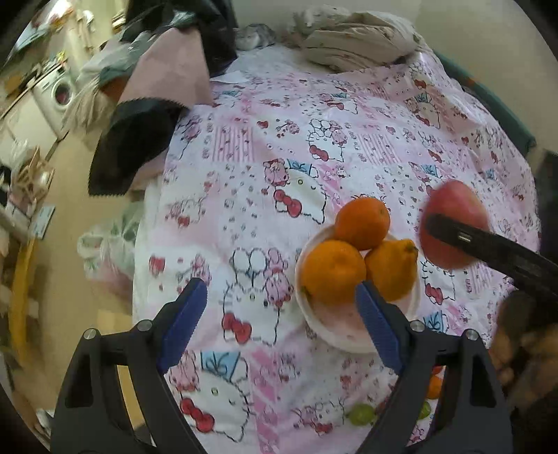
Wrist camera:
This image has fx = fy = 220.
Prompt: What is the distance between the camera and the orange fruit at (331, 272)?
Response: 23.7cm.

